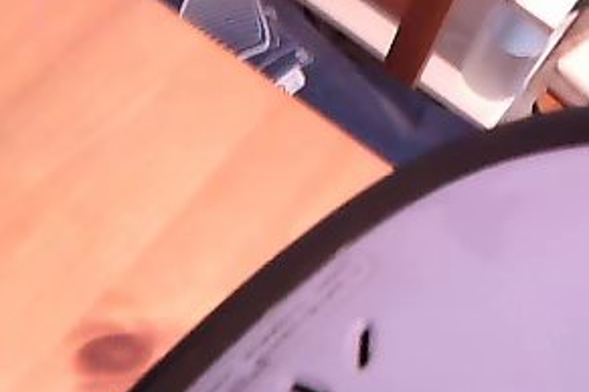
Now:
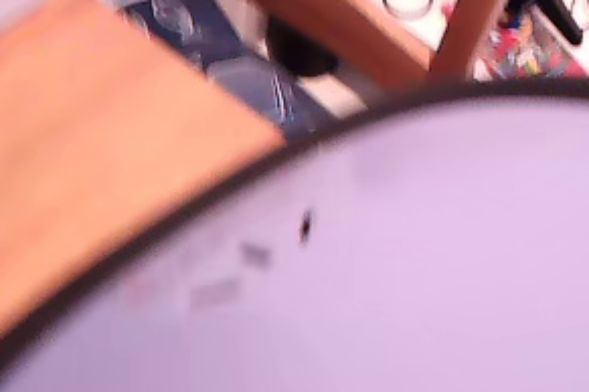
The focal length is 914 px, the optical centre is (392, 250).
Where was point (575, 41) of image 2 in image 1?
out of view
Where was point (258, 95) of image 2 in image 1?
[241, 29]
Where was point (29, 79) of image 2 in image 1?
out of view
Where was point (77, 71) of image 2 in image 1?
[45, 21]
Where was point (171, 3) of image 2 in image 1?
out of view
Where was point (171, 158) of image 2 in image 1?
[161, 122]
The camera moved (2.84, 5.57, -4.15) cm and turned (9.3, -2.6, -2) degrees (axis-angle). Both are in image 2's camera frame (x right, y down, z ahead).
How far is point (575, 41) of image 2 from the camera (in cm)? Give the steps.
In image 1: out of view, so can't triangulate
Estimated depth: about 111.8 cm
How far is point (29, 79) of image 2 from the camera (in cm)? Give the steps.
In image 1: out of view, so can't triangulate
Estimated depth: about 48.9 cm
